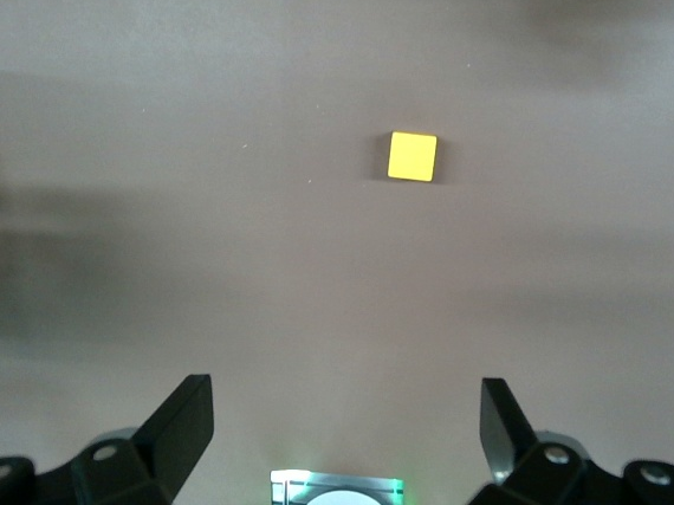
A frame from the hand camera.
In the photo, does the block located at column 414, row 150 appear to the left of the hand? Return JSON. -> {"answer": false}
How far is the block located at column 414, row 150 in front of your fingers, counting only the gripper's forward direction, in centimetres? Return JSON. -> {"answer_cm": 36.3}
